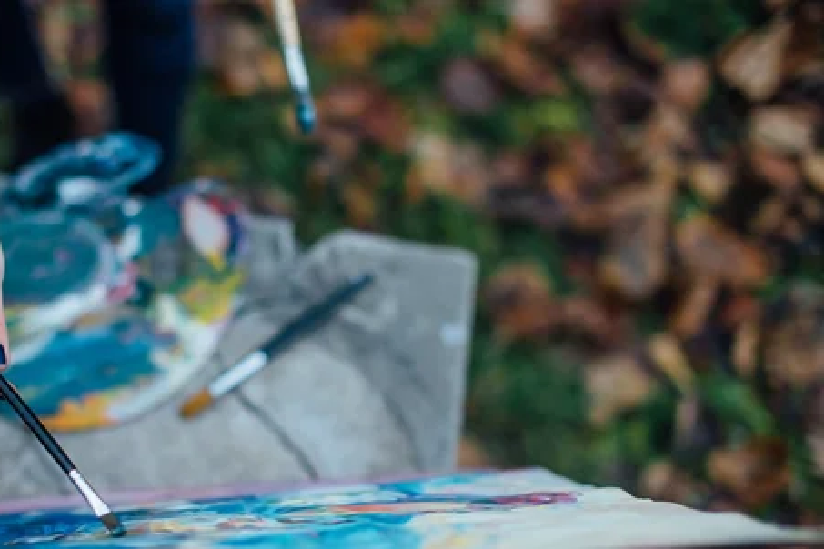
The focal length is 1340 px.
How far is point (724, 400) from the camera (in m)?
1.286
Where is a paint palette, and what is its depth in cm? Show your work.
Pixel: (111, 284)
Opposite edges: (82, 426), (144, 146)
Span in pixels = sqrt((144 - 82)**2 + (426 - 146)**2) = 287 px
True span ~ 21.0 cm
Depth = focal length * true span / span in pixels = 1340 * 21.0 / 287 = 98.0 cm
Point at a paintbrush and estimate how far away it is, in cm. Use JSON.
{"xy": [44, 437], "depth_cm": 70.4}
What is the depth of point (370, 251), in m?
1.062
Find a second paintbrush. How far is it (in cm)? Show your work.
Pixel: (273, 346)
Opposite edges: (180, 415), (370, 275)
Span in pixels = sqrt((370 - 180)**2 + (415 - 275)**2) = 236 px
True span ~ 16.9 cm
Depth = focal length * true span / span in pixels = 1340 * 16.9 / 236 = 96.0 cm
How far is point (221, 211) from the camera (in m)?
1.058
